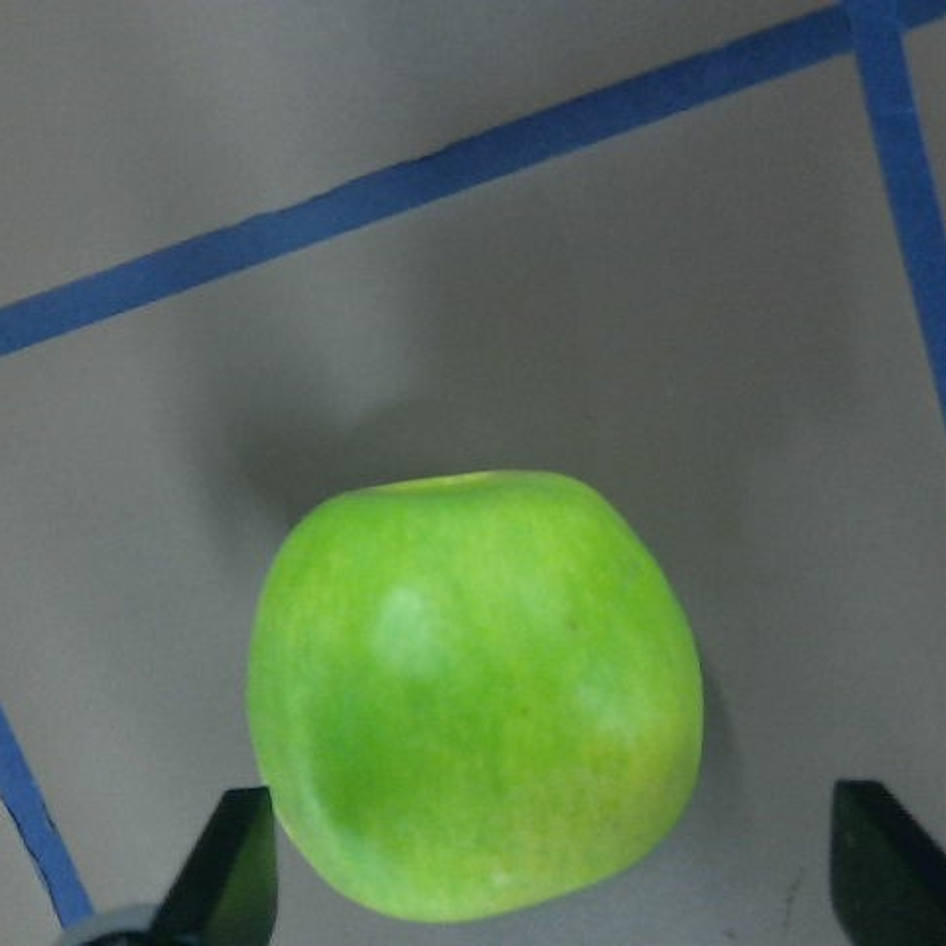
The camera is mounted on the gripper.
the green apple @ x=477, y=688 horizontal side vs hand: Left
